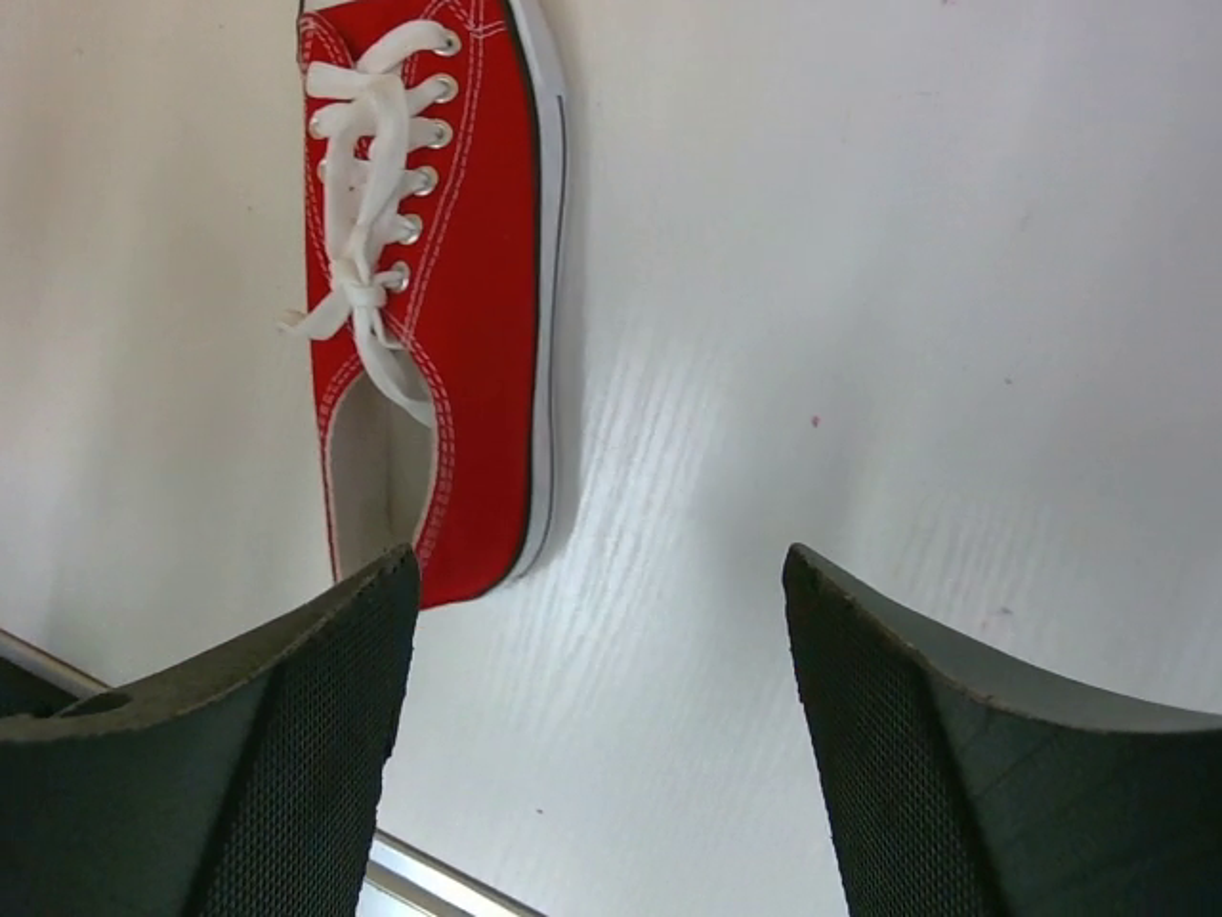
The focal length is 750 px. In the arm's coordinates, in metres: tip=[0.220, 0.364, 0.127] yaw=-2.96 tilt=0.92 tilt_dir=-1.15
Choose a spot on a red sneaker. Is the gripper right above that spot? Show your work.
Red sneaker: pixel (434, 96)
Going straight down, the gripper lands at: (697, 524)
Offset right in the image ≈ -0.071 m
Offset up in the image ≈ 0.134 m
Image right, in the arm's axes = (cos(yaw), sin(yaw)) = (cos(-2.96), sin(-2.96)) = (-0.984, -0.181)
Image up, in the arm's axes = (-sin(yaw), cos(yaw)) = (0.181, -0.984)
Move = offset right × image right + offset up × image up = -0.071 × (-0.984, -0.181) + 0.134 × (0.181, -0.984) = (0.094, -0.119) m
Goal = tip + move = (0.220, 0.364) + (0.094, -0.119) = (0.314, 0.245) m
Length of the move = √(0.094² + (-0.119)²) = 0.152 m
Lined up (within 0.02 m)? 0.152 ≥ 0.02, so no
